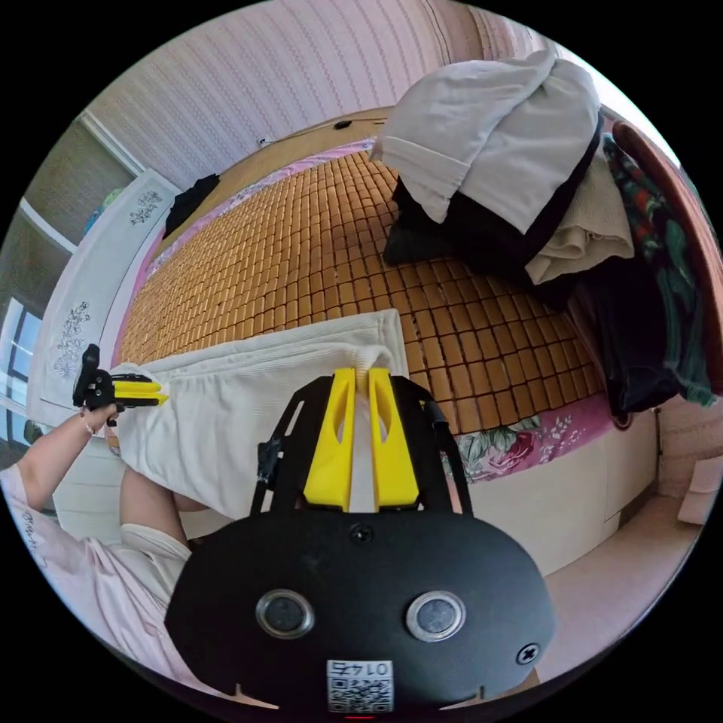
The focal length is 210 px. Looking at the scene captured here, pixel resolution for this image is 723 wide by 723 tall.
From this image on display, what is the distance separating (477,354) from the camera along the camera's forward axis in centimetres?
23.1

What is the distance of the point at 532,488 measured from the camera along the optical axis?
1.793 ft

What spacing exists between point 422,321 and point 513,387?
0.139 meters

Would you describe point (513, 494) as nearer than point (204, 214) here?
Yes

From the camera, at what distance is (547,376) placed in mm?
199

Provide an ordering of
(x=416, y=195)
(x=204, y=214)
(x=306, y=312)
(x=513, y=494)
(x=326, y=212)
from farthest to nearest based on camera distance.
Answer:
(x=204, y=214) > (x=513, y=494) > (x=326, y=212) > (x=306, y=312) > (x=416, y=195)

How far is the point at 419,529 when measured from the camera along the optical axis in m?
0.044

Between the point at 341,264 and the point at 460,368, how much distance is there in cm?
24.0

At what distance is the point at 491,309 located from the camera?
23.9 centimetres

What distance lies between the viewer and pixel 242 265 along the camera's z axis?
41.3cm

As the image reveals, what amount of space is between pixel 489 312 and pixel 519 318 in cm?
4.4

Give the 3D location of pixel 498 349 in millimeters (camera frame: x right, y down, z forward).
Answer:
(170, -25, 227)

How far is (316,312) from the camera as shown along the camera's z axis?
306mm

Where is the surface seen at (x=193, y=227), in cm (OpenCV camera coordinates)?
(-77.8, -66.3, 67.3)

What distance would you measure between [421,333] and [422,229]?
15.7cm

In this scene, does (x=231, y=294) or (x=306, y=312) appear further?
(x=231, y=294)

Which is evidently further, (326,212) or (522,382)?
(326,212)

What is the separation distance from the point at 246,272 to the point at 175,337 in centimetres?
26.1

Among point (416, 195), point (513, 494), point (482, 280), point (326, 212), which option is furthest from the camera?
point (513, 494)

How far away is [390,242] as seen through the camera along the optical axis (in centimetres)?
29.1

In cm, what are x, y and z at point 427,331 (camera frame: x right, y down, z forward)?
(8.4, -4.7, 25.4)

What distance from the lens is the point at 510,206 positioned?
137mm

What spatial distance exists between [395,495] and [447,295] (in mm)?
265
